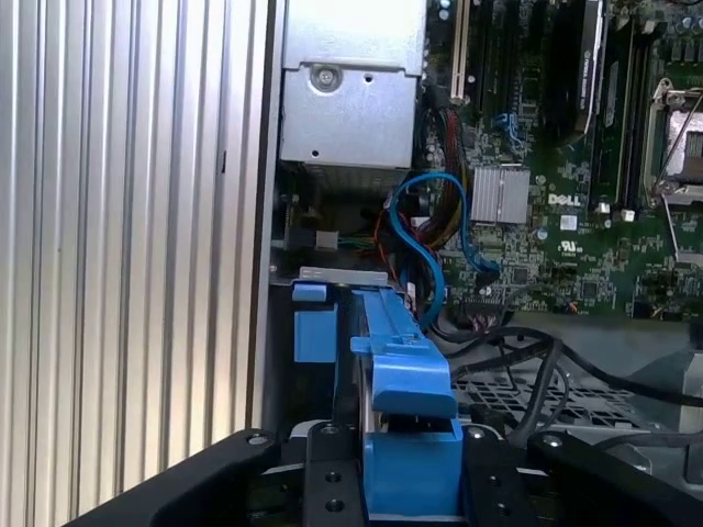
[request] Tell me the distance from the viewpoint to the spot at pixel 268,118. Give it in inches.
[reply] around 7.8 inches
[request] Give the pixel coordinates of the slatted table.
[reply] 132,220
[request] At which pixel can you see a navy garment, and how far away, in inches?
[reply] not in this picture
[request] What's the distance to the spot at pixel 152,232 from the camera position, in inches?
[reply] around 14.7 inches
